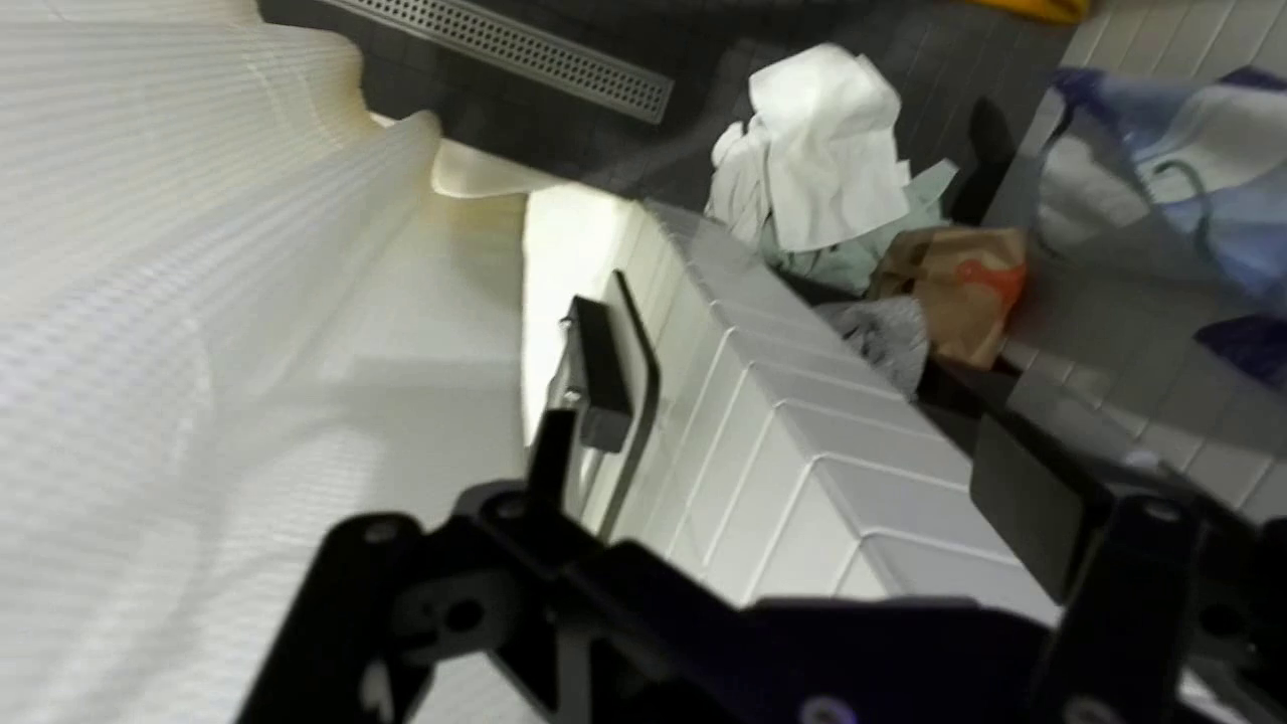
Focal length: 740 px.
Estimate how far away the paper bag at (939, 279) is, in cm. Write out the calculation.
True size ≈ 22.2 cm
Edges: (882, 260), (1013, 304)
Size in pixels = √((1013 − 882)² + (304 − 260)²) = 138 px
Distance = focal length × true size / size in pixels = 740 × 22.2 / 138 = 119.0 cm
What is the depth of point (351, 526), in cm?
10.8
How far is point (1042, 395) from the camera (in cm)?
99.4
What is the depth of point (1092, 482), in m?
0.127
